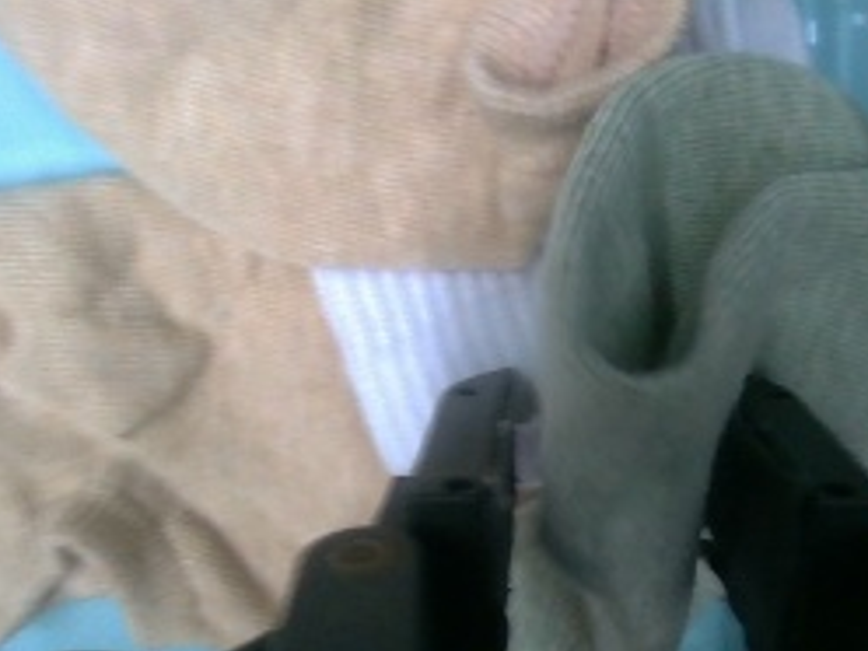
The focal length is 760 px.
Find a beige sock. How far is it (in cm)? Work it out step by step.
Location: (78, 418)
Opposite edges: (91, 183), (91, 589)
Apparent size = 589 - 183 = 406 px
Actual size: about 6.8 cm
Distance = focal length * actual size / apparent size = 760 * 6.8 / 406 = 12.7 cm
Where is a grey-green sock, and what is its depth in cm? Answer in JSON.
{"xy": [736, 264], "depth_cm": 7.4}
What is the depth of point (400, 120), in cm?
9.9
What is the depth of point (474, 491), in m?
0.07
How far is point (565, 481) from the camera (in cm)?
7.9
